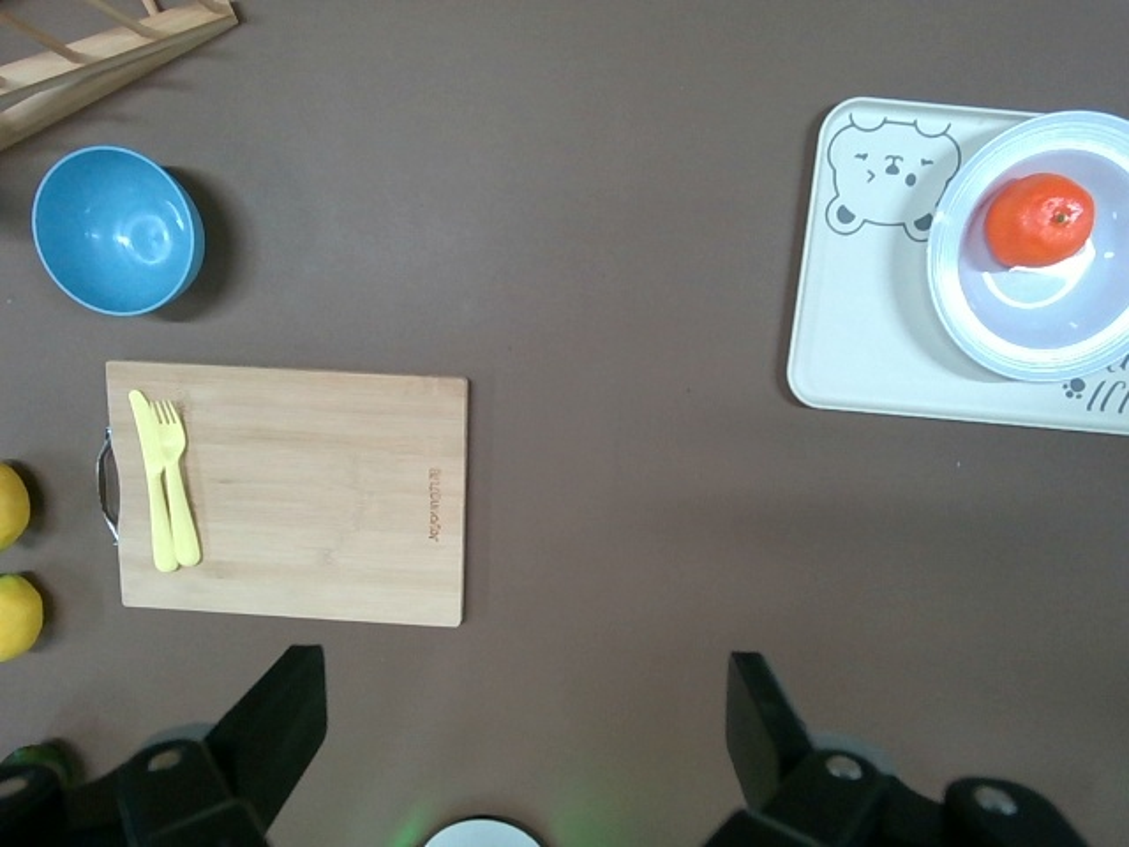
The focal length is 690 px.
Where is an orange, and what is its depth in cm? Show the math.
Position in the image: (1039, 219)
Edge pixels: (1038, 173), (1038, 267)
Apparent size = 267 − 173 = 94 px
Real size ≈ 7.5 cm
Depth = focal length × real size / apparent size = 690 × 7.5 / 94 = 55.1 cm
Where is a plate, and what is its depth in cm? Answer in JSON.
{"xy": [1015, 337], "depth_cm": 61.0}
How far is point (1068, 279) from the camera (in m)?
0.600
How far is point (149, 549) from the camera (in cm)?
64.5
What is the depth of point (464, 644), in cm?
67.1
